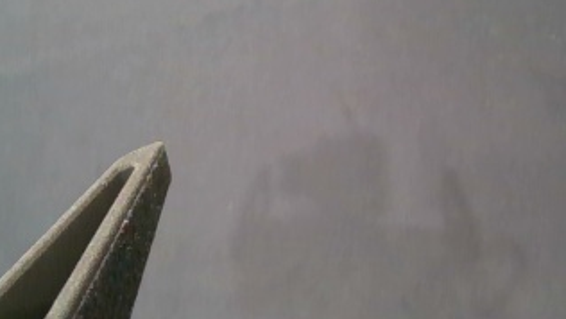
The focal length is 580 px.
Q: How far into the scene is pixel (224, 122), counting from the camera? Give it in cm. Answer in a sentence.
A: Pixel (224, 122) lies at roughly 35.5 centimetres from the camera.
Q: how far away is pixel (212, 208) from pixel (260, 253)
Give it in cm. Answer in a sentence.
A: distance from pixel (260, 253) to pixel (212, 208) is roughly 4.0 centimetres
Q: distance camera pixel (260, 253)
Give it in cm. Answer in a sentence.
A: In this image, the depth of pixel (260, 253) is roughly 32.1 centimetres.
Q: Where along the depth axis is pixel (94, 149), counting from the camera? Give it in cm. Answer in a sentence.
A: Pixel (94, 149) is at a depth of 36.6 centimetres.
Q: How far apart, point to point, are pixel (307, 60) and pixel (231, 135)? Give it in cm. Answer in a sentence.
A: Going straight from pixel (307, 60) to pixel (231, 135) covers 6.5 centimetres.
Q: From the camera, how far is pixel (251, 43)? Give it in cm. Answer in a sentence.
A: In camera coordinates, pixel (251, 43) has a depth of 37.2 centimetres.
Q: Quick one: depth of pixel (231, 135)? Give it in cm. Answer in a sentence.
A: Seen from the camera, pixel (231, 135) lies at a depth of 35.1 centimetres.
